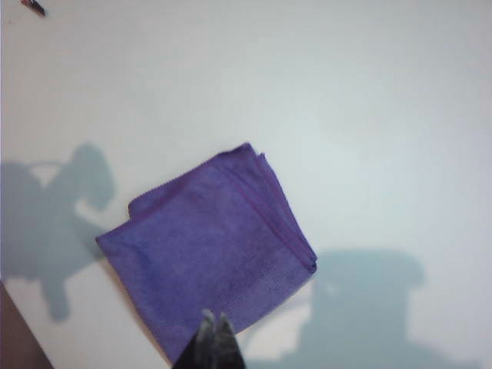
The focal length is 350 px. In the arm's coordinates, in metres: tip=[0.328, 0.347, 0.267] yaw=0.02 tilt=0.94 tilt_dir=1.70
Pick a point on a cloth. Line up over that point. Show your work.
Cloth: at (212, 240)
Where the gripper would land: (281, 324)
Offset right in the picture ≈ -0.063 m
Offset up in the picture ≈ 0.071 m
Picture right, in the arm's axes = (cos(yaw), sin(yaw)) = (cos(0.02), sin(0.02)) = (1.000, 0.020)
Picture up, in the arm's axes = (-sin(yaw), cos(yaw)) = (-0.020, 1.000)
Move = offset right × picture right + offset up × picture up = -0.063 × (1.000, 0.020) + 0.071 × (-0.020, 1.000) = (-0.064, 0.070) m
Target = tip + move = (0.328, 0.347) + (-0.064, 0.070) = (0.264, 0.417) m
Distance to move = √((-0.064)² + 0.070²) = 0.095 m
Lined up to begin with (within 0.02 m)? 0.095 ≥ 0.02, so no
